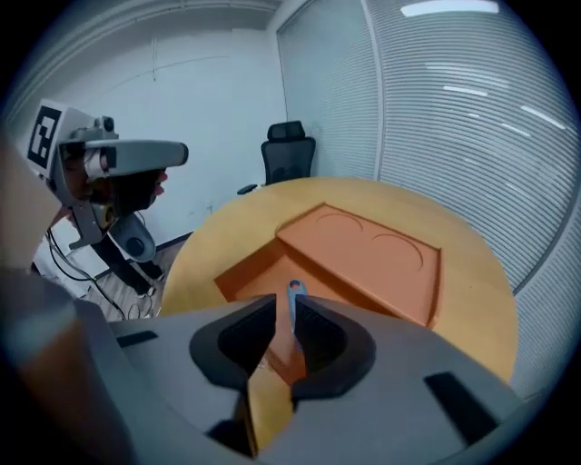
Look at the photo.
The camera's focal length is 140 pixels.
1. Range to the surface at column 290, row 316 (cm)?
16.4 centimeters or so.
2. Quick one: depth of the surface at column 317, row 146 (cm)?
Looks like 115.6 centimeters.
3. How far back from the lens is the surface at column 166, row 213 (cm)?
It's about 139.0 centimeters away.
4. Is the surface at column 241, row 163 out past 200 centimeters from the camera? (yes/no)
no
